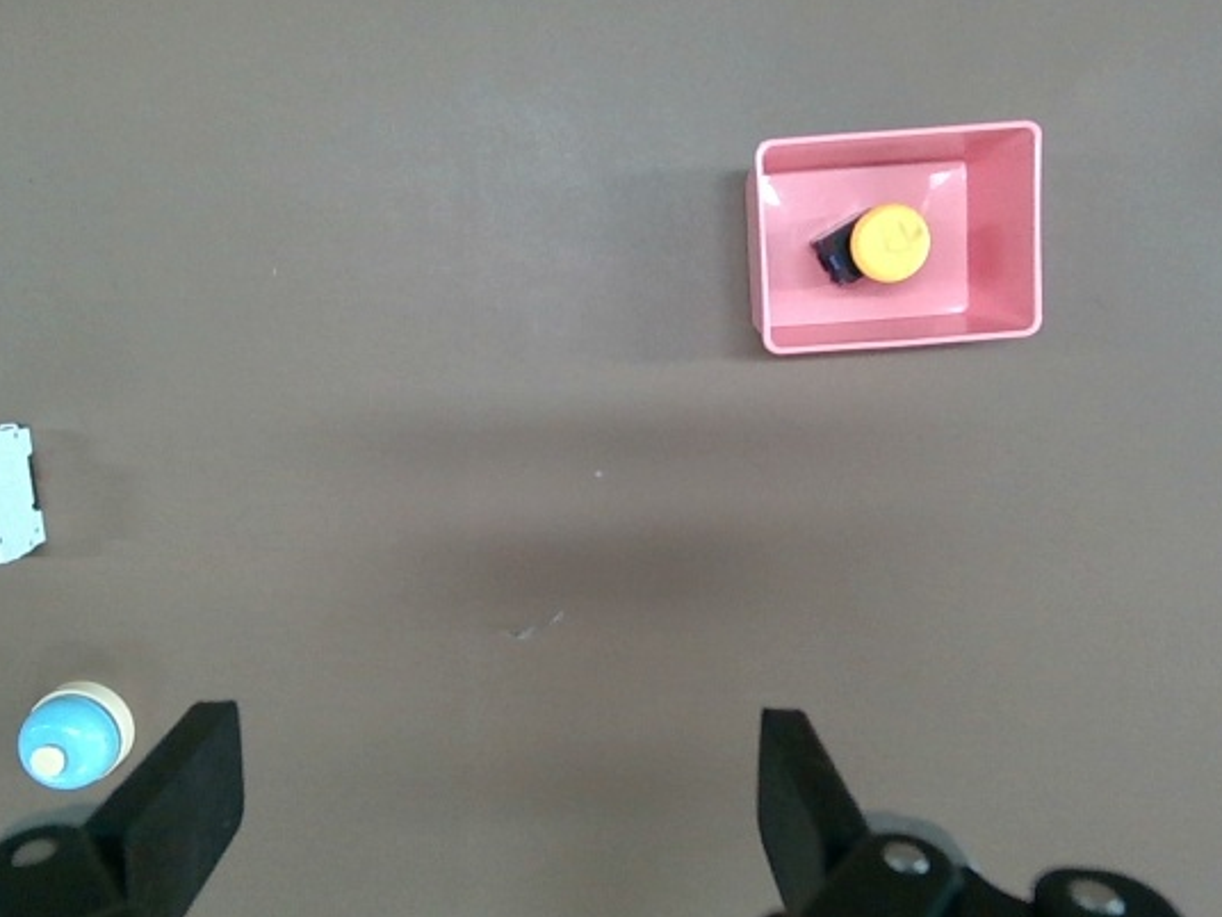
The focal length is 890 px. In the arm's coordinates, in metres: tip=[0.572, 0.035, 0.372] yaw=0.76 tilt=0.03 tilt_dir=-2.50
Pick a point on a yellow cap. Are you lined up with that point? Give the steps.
Yellow cap: pixel (892, 236)
Spot straight below the gripper: (560, 438)
Offset right in the image ≈ 0.169 m
Offset up in the image ≈ 0.113 m
Image right, in the arm's axes = (cos(yaw), sin(yaw)) = (cos(0.76), sin(0.76)) = (0.725, 0.689)
Image up, in the arm's axes = (-sin(yaw), cos(yaw)) = (-0.689, 0.725)
Move = offset right · image right + offset up · image up = 0.169 · (0.725, 0.689) + 0.113 · (-0.689, 0.725) = (0.045, 0.198) m
Target = tip + move = (0.572, 0.035) + (0.045, 0.198) = (0.617, 0.233) m
Distance to move = √(0.045² + 0.198²) = 0.203 m
Lined up (within 0.02 m)? 0.203 ≥ 0.02, so no
